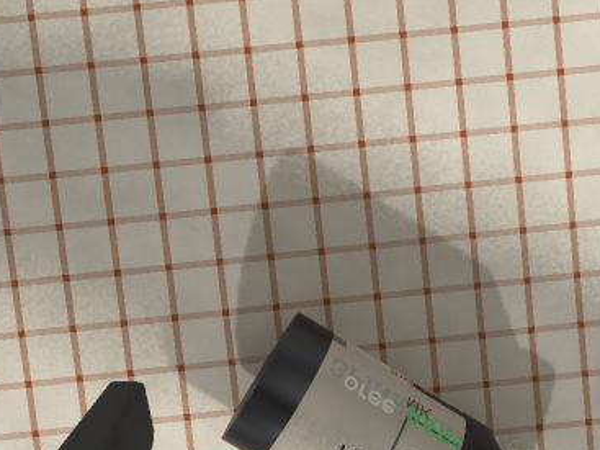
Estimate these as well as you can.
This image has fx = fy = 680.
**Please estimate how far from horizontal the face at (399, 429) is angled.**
about 33°

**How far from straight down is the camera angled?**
about 4°

